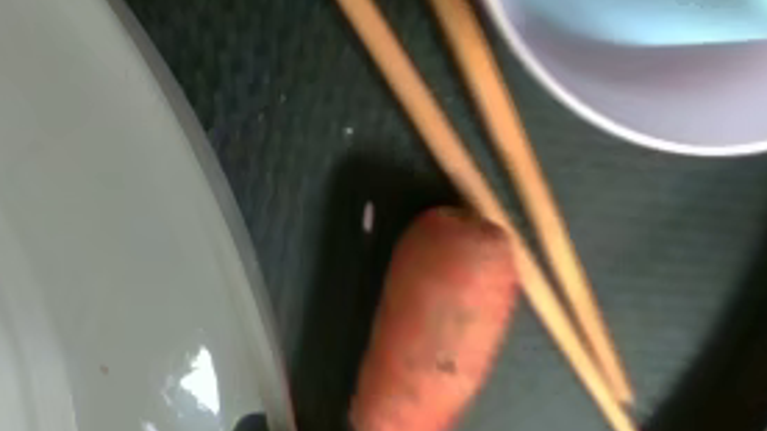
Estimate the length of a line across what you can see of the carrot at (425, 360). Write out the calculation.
Real size ~ 2.8 cm
Opposite edges: (370, 342), (484, 380)
Apparent size = sqrt((484 - 370)**2 + (380 - 342)**2) = 120 px
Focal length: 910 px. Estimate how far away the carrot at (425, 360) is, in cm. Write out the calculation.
Depth = focal length * real size / apparent size = 910 * 2.8 / 120 = 21.2 cm
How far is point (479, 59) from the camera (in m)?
0.23
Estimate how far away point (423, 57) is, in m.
0.23
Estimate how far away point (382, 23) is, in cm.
22.3
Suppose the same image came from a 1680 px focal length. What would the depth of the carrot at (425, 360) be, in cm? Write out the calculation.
Depth = focal length * real size / apparent size = 1680 * 2.8 / 120 = 39.2 cm
